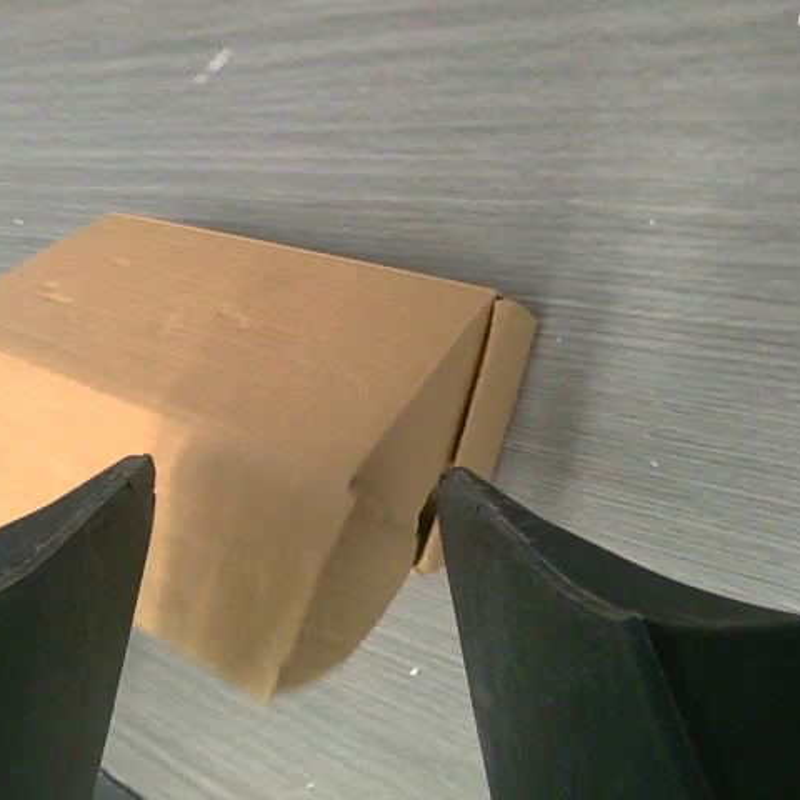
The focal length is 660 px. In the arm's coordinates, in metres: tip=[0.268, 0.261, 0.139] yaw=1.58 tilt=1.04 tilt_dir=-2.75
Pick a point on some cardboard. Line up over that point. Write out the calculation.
Cardboard: pixel (305, 390)
Where the gripper would land: (293, 478)
Gap right in the picture ≈ -0.008 m
Gap up in the picture ≈ 0.021 m
Picture right, in the arm's axes = (cos(yaw), sin(yaw)) = (cos(1.58), sin(1.58)) = (-0.009, 1.000)
Picture up, in the arm's axes = (-sin(yaw), cos(yaw)) = (-1.000, -0.009)
Move = gap right * picture right + gap up * picture up = -0.008 * (-0.009, 1.000) + 0.021 * (-1.000, -0.009) = (-0.021, -0.008) m
New position = tip + move = (0.268, 0.261) + (-0.021, -0.008) = (0.247, 0.253) m
Distance to move = sqrt((-0.021)^2 + (-0.008)^2) = 0.022 m
Lined up to begin with (within 0.02 m)? 0.022 >= 0.02, so no
